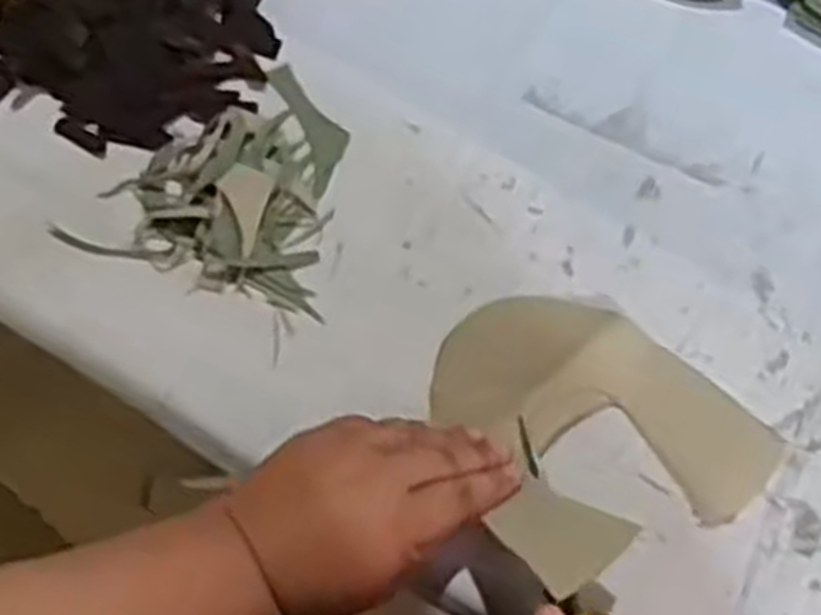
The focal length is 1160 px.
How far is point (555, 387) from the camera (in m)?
0.531
